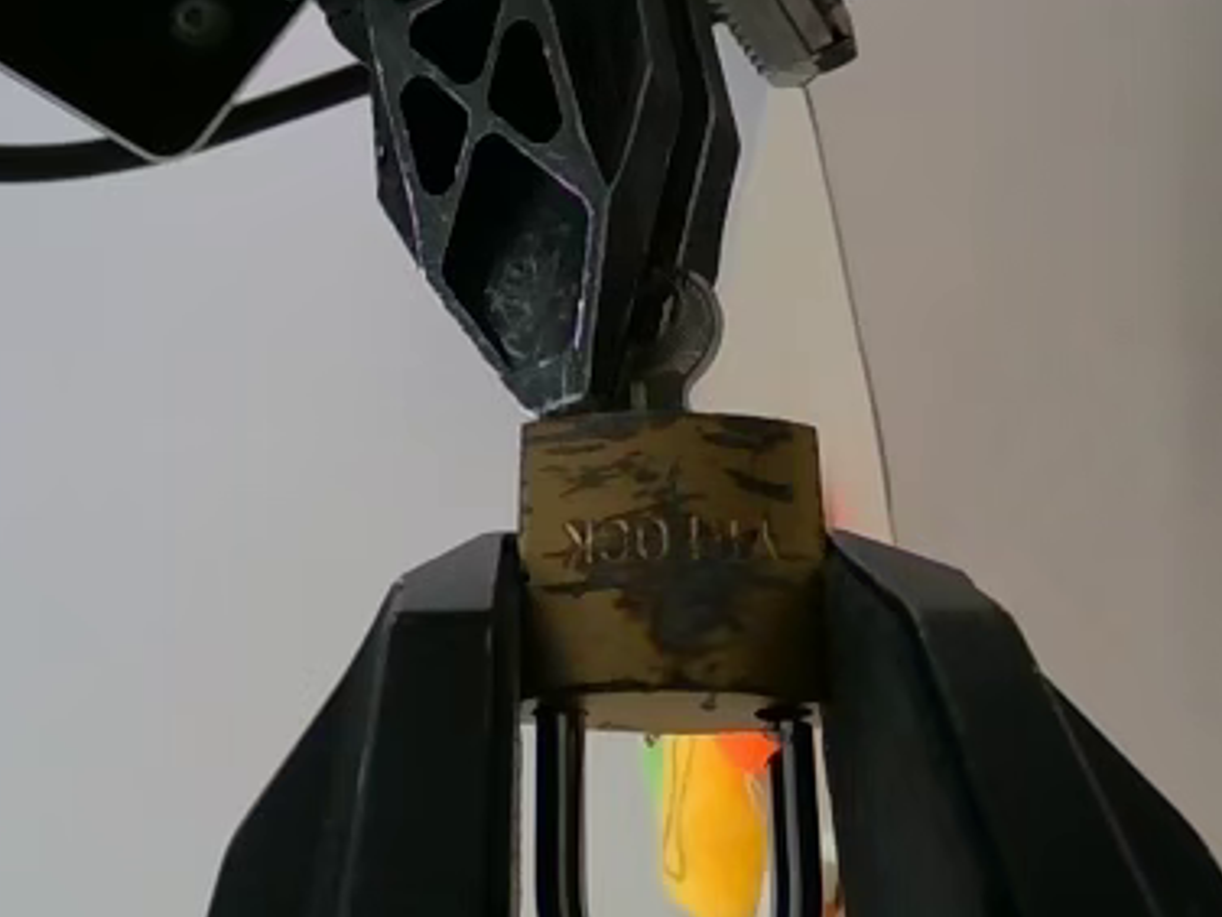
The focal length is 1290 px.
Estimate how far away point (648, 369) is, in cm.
10.2
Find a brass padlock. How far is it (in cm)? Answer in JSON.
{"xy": [671, 541], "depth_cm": 9.0}
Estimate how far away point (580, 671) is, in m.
0.088
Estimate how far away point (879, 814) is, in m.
0.082
